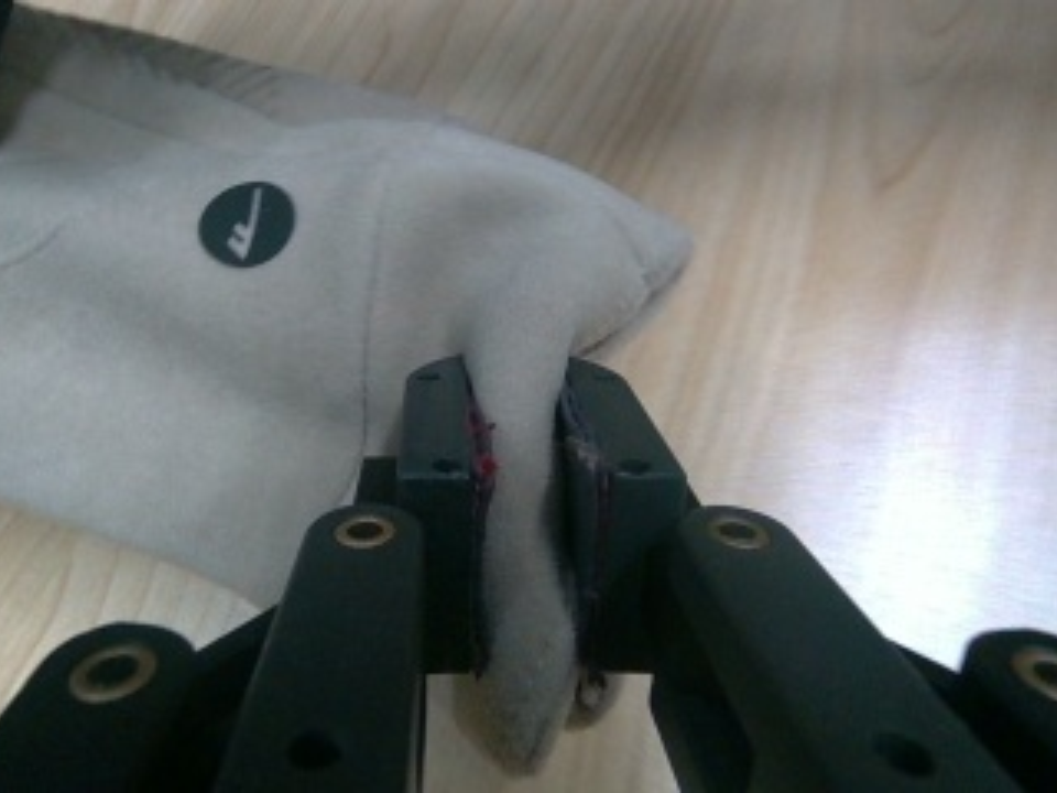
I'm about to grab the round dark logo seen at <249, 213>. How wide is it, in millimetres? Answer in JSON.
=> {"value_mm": 18}
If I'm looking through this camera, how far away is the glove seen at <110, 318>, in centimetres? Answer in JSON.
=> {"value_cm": 13.5}
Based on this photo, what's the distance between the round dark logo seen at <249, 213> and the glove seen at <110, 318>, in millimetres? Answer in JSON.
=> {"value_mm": 33}
